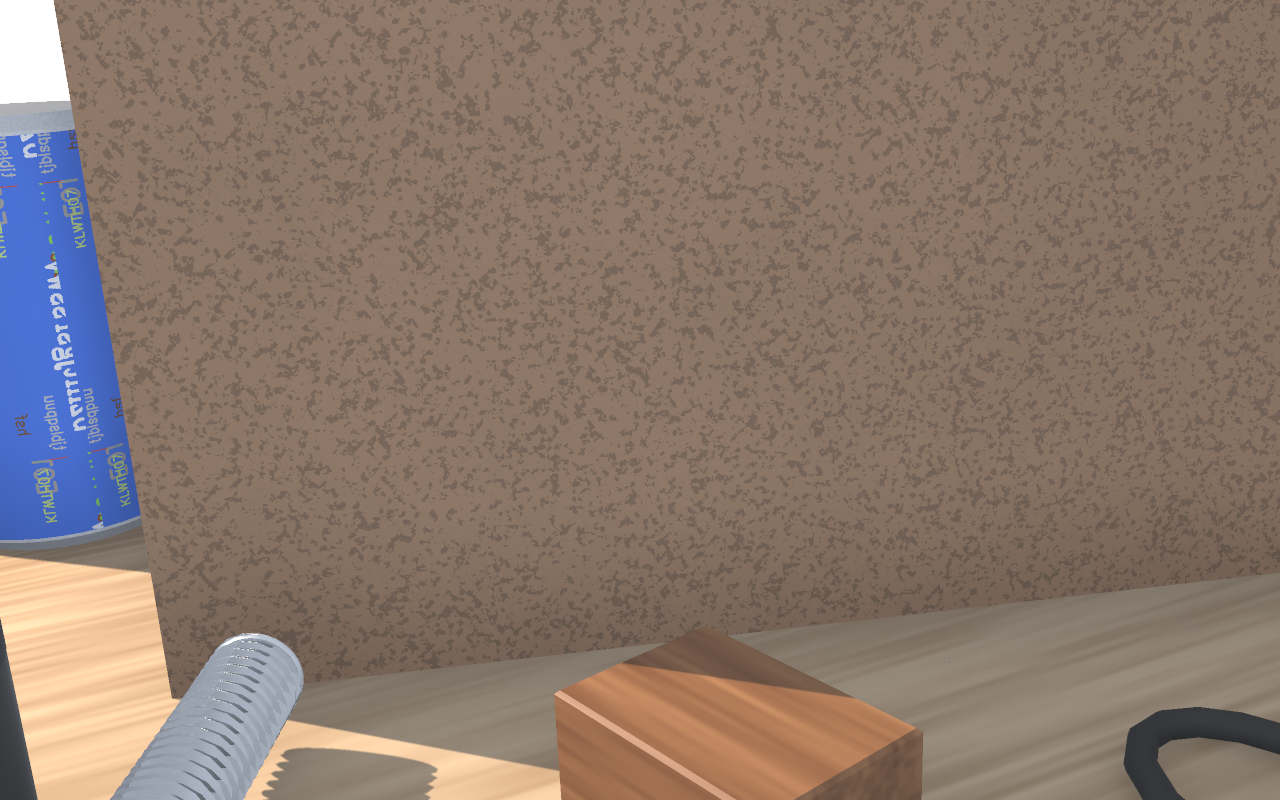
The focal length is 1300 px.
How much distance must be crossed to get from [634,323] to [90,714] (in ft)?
0.481

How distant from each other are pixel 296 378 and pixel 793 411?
0.357ft

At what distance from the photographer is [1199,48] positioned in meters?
0.283

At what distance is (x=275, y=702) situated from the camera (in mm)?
250

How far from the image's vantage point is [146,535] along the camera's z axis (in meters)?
0.278

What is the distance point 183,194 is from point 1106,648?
22.2 centimetres

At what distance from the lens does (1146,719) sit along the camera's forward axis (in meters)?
0.255

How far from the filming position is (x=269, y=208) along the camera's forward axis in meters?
0.263

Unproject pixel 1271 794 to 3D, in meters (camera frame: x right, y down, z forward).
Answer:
(0.116, 0.073, 0.239)

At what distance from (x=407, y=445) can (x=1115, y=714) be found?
15.9cm

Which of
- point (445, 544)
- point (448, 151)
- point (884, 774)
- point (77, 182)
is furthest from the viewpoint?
point (77, 182)

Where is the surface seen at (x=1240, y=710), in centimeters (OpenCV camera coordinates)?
(12.3, 6.4, 26.7)

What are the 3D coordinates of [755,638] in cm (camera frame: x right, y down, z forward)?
(2.7, 5.6, 30.5)

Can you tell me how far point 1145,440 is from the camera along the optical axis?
30.9cm

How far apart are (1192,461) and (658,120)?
0.155 metres

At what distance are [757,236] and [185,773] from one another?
154mm

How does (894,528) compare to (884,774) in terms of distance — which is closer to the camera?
(884,774)

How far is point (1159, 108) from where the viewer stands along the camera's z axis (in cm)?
28.6

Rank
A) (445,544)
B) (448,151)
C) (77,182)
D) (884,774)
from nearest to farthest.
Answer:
(884,774)
(448,151)
(445,544)
(77,182)

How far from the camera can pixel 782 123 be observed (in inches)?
10.78

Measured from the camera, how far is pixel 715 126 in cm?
27.2

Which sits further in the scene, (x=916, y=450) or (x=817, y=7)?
(x=916, y=450)

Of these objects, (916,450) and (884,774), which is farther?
(916,450)
